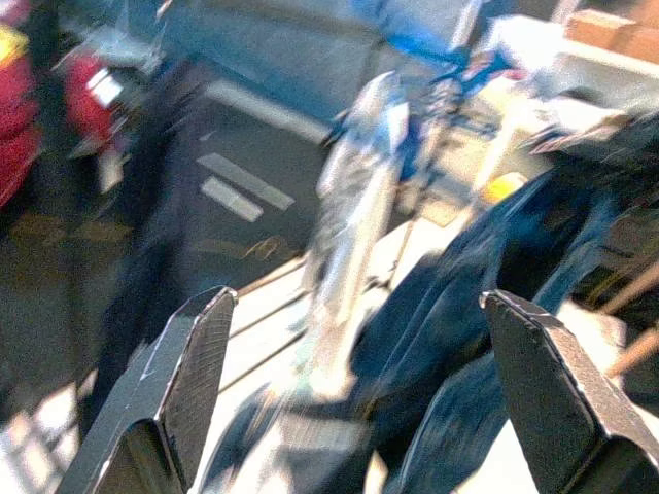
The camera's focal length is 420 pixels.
What's the camera depth reading for the surface at <200, 305>? I need it in m. Roughly is fine. Reply in plain English.
The distance from the camera to the surface at <200, 305> is 0.10 m.
What's the camera depth reading for the surface at <570, 360>? I need it in m. Roughly is fine. Reply in plain English.
The distance from the camera to the surface at <570, 360> is 0.08 m.
What's the camera depth reading for the surface at <162, 436>? I need it in m. Roughly is fine. Reply in plain English.
The distance from the camera to the surface at <162, 436> is 0.07 m.
